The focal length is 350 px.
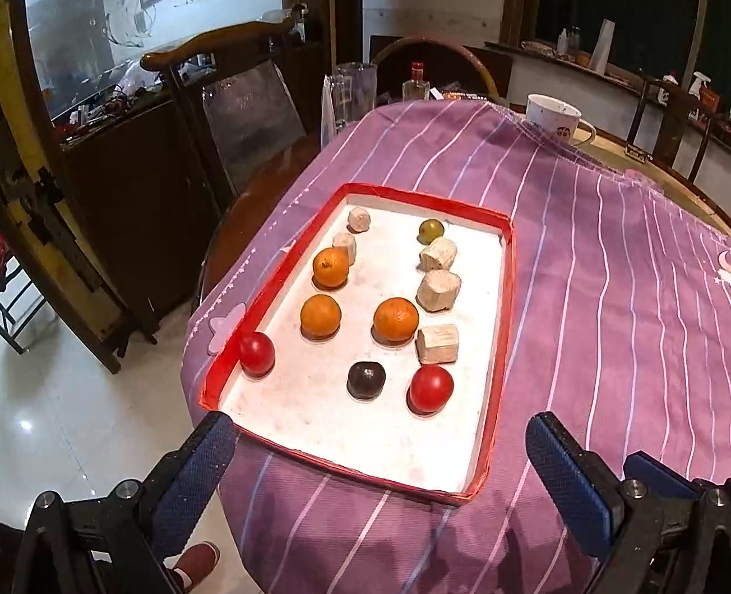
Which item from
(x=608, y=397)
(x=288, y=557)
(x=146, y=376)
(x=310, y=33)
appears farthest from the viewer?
(x=310, y=33)

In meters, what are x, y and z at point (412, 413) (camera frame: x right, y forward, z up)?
(0.034, 0.241, -0.086)

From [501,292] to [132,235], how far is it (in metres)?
1.18

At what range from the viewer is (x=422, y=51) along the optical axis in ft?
4.83

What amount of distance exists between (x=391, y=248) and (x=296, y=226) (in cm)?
11.6

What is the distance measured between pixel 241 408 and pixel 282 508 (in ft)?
0.28

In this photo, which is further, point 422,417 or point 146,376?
point 146,376

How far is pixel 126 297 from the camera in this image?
1088mm

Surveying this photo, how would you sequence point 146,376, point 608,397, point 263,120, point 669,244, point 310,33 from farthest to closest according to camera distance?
point 310,33, point 146,376, point 263,120, point 669,244, point 608,397

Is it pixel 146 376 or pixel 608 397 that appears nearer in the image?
pixel 608 397

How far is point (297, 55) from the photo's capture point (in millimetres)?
1185

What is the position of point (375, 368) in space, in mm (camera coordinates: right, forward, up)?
(7, 245, -52)

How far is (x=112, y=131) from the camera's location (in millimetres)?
725

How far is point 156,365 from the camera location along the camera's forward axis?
115.6 cm

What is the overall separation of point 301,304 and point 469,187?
0.868ft

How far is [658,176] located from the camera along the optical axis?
60.8 cm

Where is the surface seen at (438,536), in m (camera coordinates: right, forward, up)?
(0.046, 0.181, -0.155)

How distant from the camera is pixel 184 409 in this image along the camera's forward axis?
105.0 cm

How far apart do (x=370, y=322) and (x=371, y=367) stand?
60 mm

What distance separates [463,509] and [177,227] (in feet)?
4.13

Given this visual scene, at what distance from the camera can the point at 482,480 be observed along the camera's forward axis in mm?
182

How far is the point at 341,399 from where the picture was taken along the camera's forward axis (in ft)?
0.82
